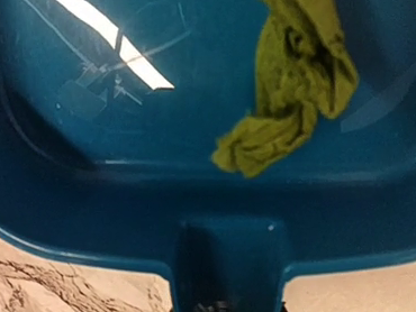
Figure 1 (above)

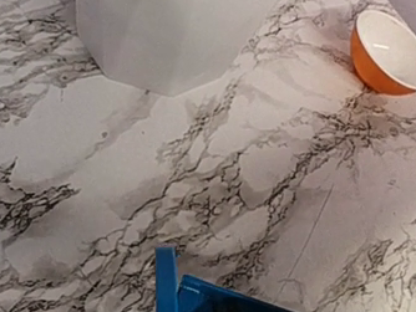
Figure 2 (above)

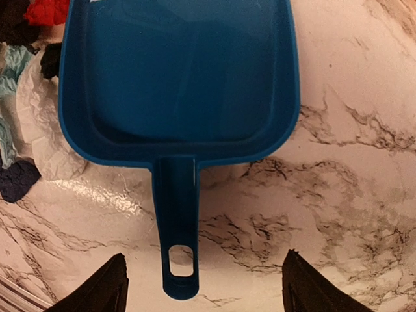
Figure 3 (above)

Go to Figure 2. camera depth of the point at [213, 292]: 25.7 centimeters.
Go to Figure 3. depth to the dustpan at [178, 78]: 11.4 centimeters.
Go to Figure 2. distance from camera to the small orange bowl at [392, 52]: 49.8 centimeters.
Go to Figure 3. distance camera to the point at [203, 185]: 12.1 centimeters.
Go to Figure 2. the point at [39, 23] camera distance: 37.9 centimeters.
